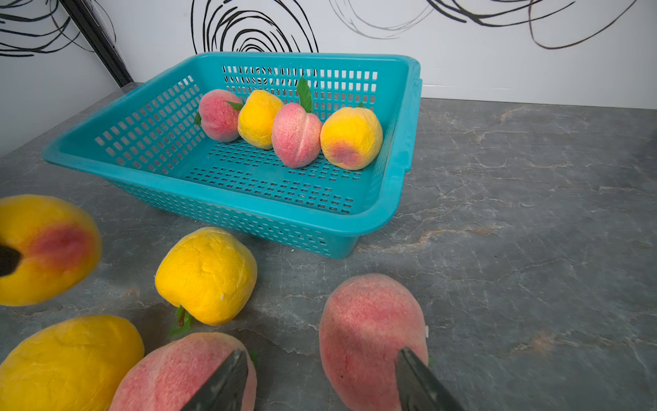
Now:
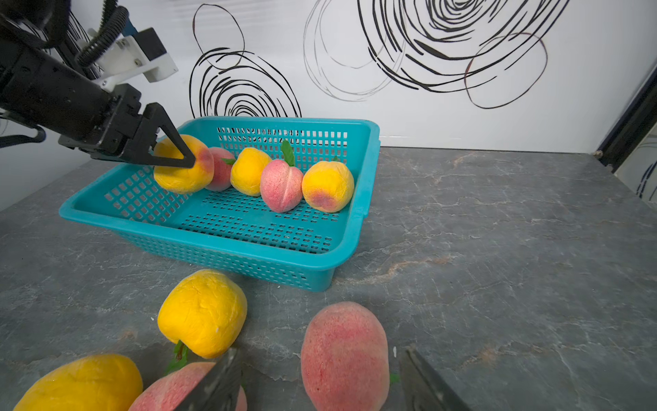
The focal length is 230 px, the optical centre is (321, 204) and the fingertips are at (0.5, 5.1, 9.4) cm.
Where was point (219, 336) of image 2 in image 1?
[225, 303]
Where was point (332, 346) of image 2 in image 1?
[360, 328]
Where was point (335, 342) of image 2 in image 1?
[364, 324]
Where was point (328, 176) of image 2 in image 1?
[353, 125]
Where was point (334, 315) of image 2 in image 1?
[363, 291]
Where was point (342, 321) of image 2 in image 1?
[373, 298]
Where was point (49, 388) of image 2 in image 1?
[32, 352]
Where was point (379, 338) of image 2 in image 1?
[418, 322]
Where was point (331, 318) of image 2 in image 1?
[359, 294]
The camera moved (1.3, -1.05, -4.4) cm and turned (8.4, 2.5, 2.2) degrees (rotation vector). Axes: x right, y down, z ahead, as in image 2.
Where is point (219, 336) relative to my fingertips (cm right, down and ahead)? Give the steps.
Match in image 1: (225, 303)
Lens distortion: small, but non-square pixels can throw off triangulation
Depth ≈ 20.5 cm
Right of the camera ≈ -9.1 cm
Down from the camera ≈ 10.9 cm
From the fingertips = (right, down, depth) - fingertips = (-9.1, 10.9, 20.5) - (0.5, 5.1, 9.4) = (-9.6, 5.8, 11.1) cm
If I closed now, would that point be between the fingertips? no
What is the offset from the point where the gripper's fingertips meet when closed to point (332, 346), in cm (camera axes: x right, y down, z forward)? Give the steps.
Match in image 1: (360, 328)
Lens distortion: small
Corrected for the turn = (360, 328) rotated by (-8.4, -2.5, -2.2) degrees = (359, 373)
Parallax in x = 359 - 332 = 27 px
Pixels from centre = 359 - 321 = 38 px
Depth = (focal length · move right - pixels from centre · move ahead) / parallax = (230 · 1.3 - 38 · (-4.4)) / 27 = (299 - (-167.2)) / 27 = 466.2 / 27 = 17.3 cm
Right of the camera ≈ 0.8 cm
Down from the camera ≈ 9.9 cm
From the fingertips = (right, down, depth) - fingertips = (0.8, 9.9, 17.3) - (0.5, 5.1, 9.4) = (0.3, 4.8, 7.9) cm
If I closed now, would that point be between the fingertips? no
